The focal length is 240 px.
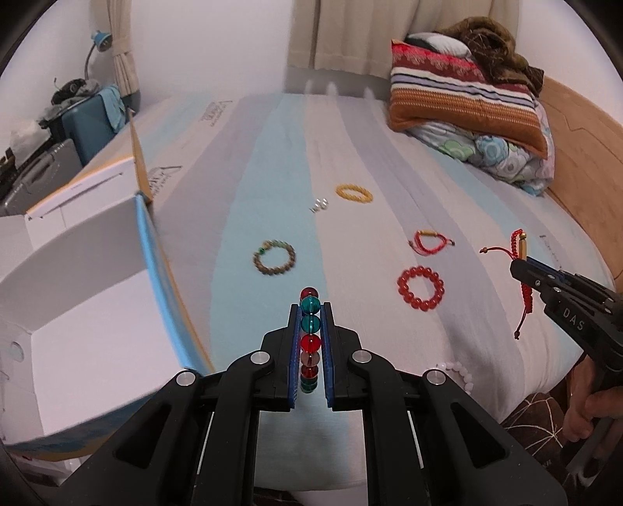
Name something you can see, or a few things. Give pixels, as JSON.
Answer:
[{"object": "brown bead bracelet", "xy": [274, 256]}, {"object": "multicoloured bead bracelet", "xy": [310, 341]}, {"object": "wooden headboard", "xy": [576, 128]}, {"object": "yellow bracelet", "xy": [354, 192]}, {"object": "red bead bracelet", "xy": [420, 288]}, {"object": "open white box", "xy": [78, 312]}]

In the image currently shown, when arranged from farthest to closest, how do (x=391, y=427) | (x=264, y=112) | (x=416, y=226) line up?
1. (x=264, y=112)
2. (x=416, y=226)
3. (x=391, y=427)

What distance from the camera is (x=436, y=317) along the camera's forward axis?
0.286 metres

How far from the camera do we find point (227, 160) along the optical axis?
0.541 metres

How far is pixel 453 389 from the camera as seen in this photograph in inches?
2.15

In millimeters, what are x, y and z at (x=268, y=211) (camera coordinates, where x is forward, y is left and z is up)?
(403, 71, 76)

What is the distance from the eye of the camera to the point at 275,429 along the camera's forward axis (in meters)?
0.190

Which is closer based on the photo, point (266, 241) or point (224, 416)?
point (224, 416)

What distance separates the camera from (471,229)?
42.5 cm

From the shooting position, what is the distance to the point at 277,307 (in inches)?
11.03

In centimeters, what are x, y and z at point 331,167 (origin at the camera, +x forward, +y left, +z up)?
(54.1, -5.2, 20.9)

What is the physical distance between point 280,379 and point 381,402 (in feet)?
0.107

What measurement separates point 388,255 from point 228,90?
3.759 feet

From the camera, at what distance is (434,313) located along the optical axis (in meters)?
0.290

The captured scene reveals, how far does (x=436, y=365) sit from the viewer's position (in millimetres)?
240

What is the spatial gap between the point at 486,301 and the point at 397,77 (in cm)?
85.8

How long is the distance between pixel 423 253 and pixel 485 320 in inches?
5.95

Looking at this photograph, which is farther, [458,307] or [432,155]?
[432,155]
